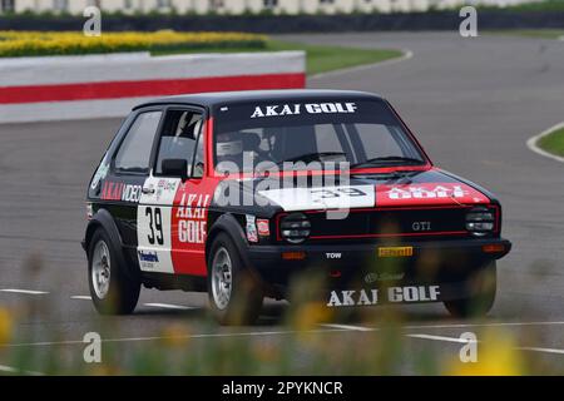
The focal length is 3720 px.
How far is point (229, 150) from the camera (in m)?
24.766
